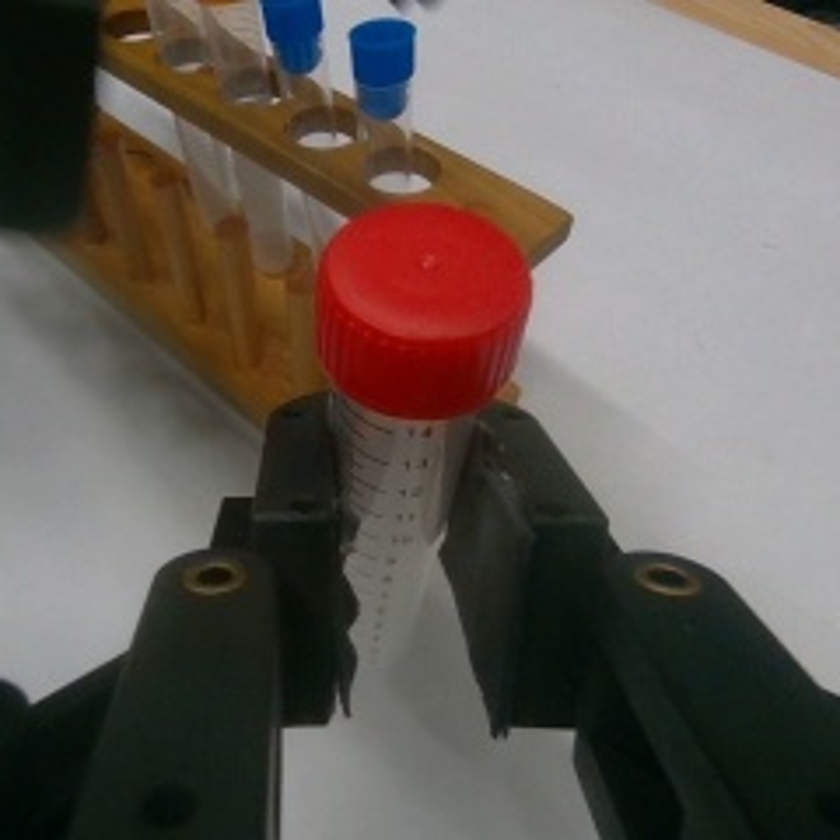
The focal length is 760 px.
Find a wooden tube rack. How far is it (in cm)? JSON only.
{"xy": [190, 309], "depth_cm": 26.7}
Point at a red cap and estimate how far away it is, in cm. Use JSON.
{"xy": [421, 271], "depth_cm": 6.5}
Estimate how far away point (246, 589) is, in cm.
6.8
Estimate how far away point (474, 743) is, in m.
0.200
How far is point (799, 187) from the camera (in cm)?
34.1
